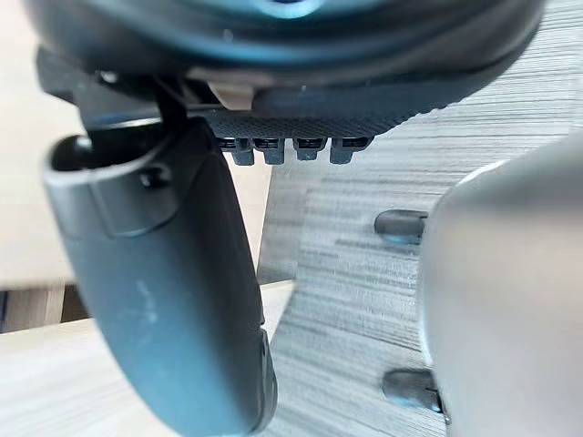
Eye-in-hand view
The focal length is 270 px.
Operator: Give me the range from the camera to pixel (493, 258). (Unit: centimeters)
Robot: That's 9.8 cm.
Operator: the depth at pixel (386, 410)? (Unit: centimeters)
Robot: 57.2 cm.
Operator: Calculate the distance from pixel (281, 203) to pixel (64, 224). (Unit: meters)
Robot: Around 0.678 m, point to point.
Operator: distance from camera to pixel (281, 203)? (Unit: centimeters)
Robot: Roughly 72.6 cm.
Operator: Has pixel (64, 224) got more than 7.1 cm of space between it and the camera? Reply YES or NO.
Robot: NO
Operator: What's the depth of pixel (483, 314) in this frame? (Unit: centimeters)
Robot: Somewhere near 9.6 cm.
